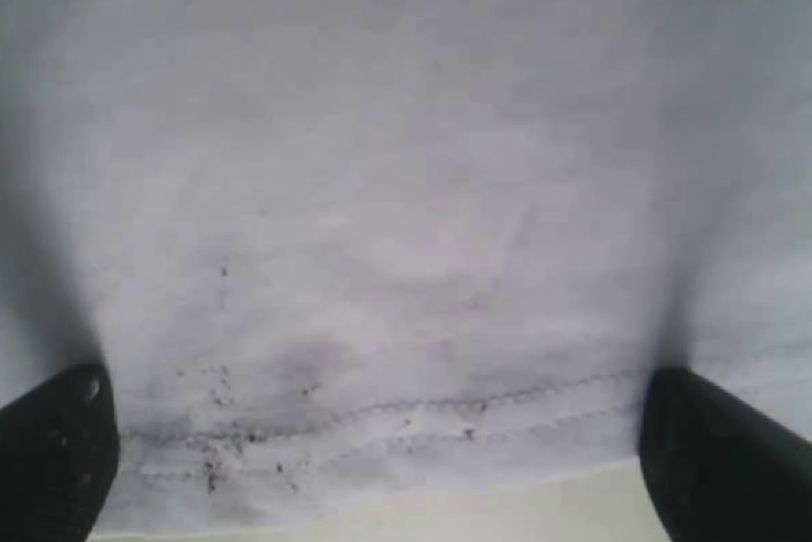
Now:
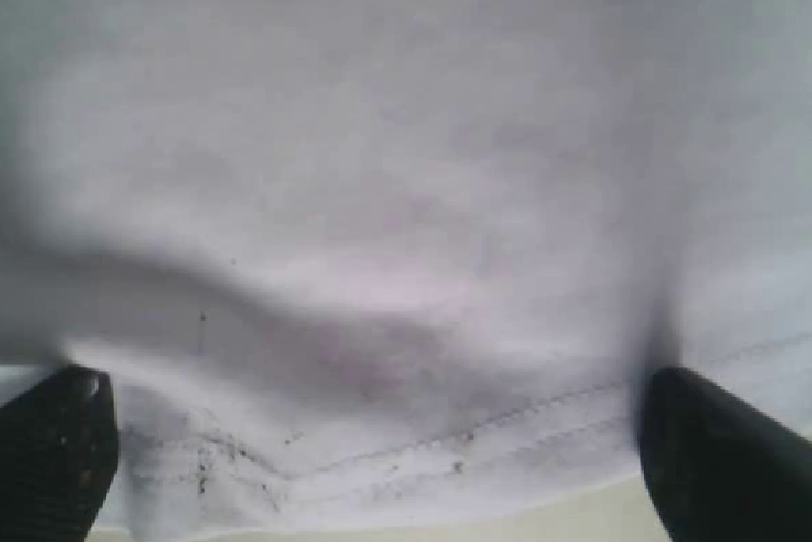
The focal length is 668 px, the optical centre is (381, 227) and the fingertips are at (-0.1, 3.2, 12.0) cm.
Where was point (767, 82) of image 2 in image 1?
out of view
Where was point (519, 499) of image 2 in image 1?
[530, 473]
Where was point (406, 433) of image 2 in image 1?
[420, 392]
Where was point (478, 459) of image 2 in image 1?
[491, 430]
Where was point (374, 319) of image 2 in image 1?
[398, 284]
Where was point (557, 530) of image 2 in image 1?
[564, 505]
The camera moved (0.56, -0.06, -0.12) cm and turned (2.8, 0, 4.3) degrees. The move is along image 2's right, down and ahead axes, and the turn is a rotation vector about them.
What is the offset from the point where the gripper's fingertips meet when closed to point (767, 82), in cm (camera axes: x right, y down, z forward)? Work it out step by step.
Match in image 1: out of view, so can't triangulate
Depth ≈ 11.1 cm
Right of the camera = (x - centre x) * depth / focal length = (767 - 381) * 11.1 / 668 = 6.4 cm
Down from the camera = (y - centre y) * depth / focal length = (82 - 227) * 11.1 / 668 = -2.4 cm
From the fingertips = (right, down, depth) - fingertips = (6.4, -2.4, 11.1) - (-0.1, 3.2, 12.0) = (6.5, -5.6, -0.9) cm
Is that point where the fingertips would close? no
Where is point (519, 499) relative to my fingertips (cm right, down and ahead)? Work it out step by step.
Match in image 1: (530, 473)
Lens distortion: small
Corrected for the turn = (530, 473) rotated by (-2.8, 0, -4.3) degrees = (552, 499)
Parallax in x = 552 - 519 = 33 px
Pixels from centre = 552 - 381 = 171 px
Depth = (focal length * move right - pixels from centre * move ahead) / parallax = (668 * 0.56 - 171 * (-0.12)) / 33 = (374.08 - (-20.52)) / 33 = 394.6 / 33 = 12.0 cm
Right of the camera = (x - centre x) * depth / focal length = (519 - 381) * 12.0 / 668 = 2.5 cm
Down from the camera = (y - centre y) * depth / focal length = (499 - 227) * 12.0 / 668 = 4.9 cm
From the fingertips = (right, down, depth) - fingertips = (2.5, 4.9, 12.0) - (-0.1, 3.2, 12.0) = (2.6, 1.7, 0.0) cm
Is that point where the fingertips would close? maybe
